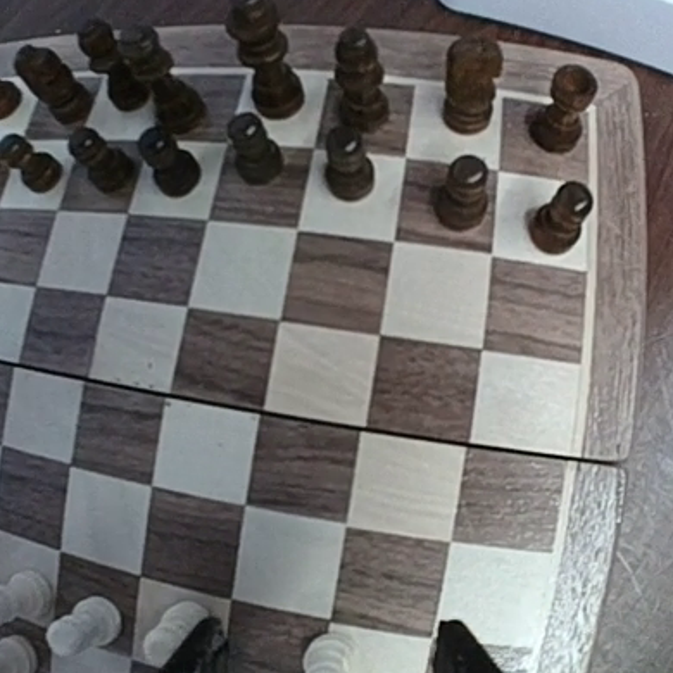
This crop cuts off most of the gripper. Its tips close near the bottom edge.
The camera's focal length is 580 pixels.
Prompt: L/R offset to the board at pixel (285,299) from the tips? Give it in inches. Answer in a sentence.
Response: Measured sideways from the fingers, the position of the board at pixel (285,299) is 0.6 in left.

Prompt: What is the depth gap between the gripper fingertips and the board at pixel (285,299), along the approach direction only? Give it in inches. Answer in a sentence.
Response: For the fingertips to be even with the board at pixel (285,299), the arm must advance 4.1 in.

